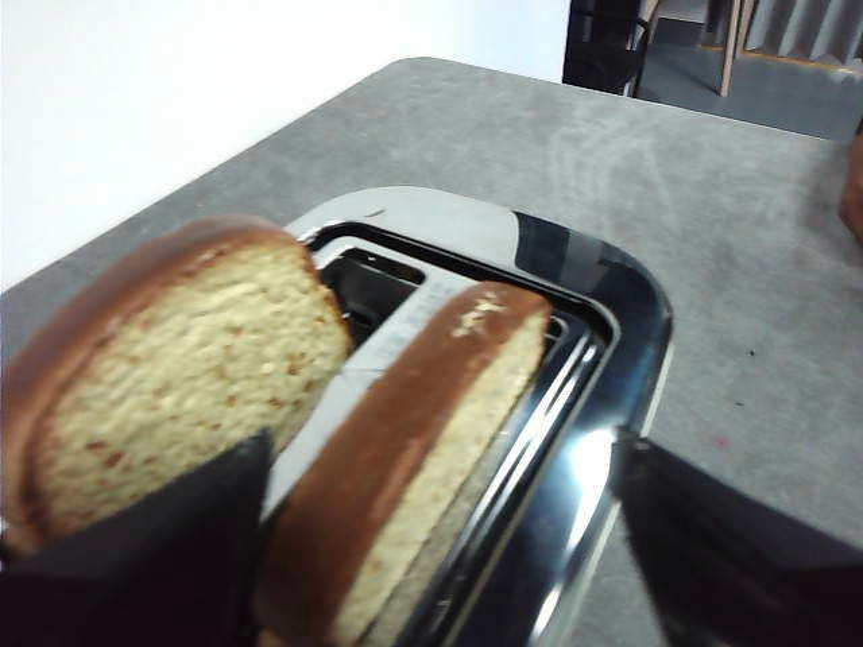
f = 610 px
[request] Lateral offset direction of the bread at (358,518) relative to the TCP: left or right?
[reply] left
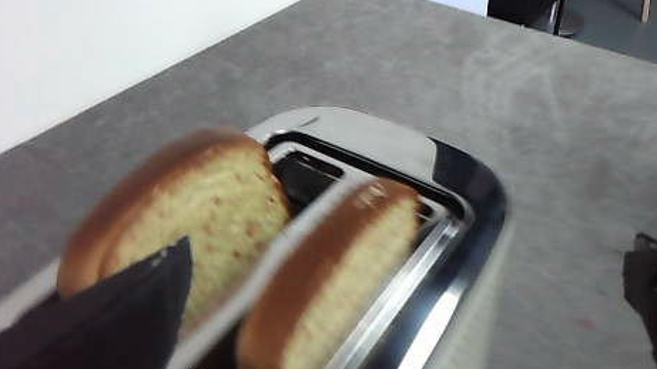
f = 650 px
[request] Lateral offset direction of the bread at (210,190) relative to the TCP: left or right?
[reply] left
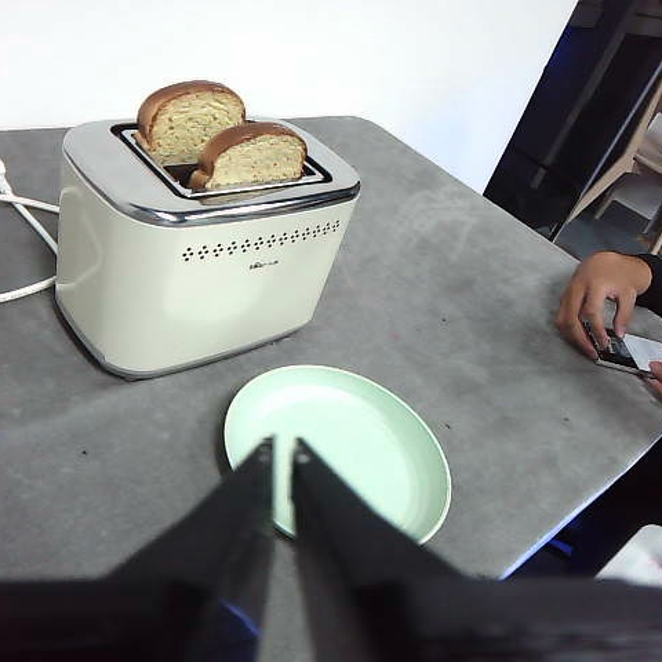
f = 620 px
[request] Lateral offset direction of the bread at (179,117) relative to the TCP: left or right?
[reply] left
